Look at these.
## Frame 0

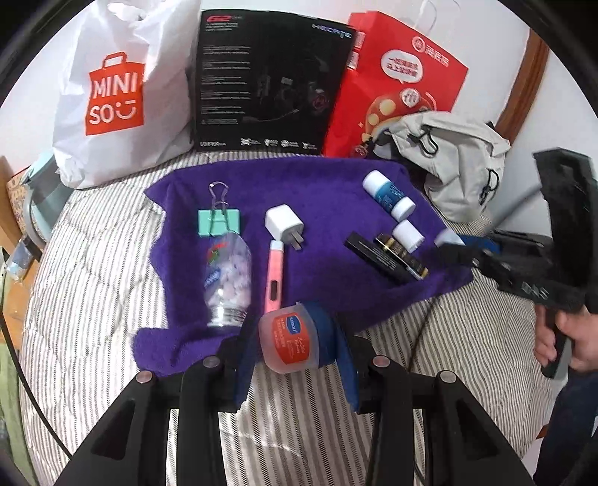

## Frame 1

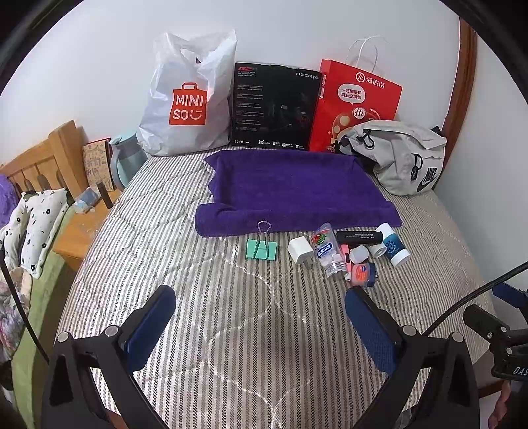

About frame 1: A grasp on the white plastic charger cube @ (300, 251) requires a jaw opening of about 32 millimeters.
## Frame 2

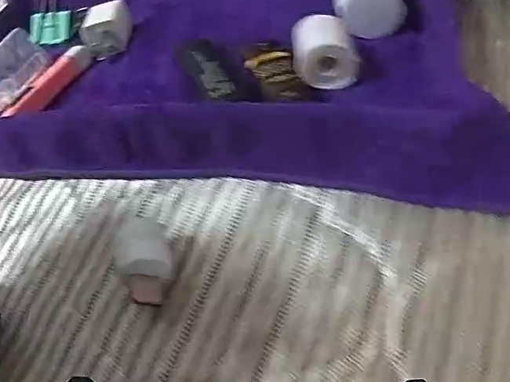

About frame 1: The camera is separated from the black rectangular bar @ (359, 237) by 289 millimeters.
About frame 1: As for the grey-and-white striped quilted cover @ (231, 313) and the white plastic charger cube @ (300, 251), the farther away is the white plastic charger cube.
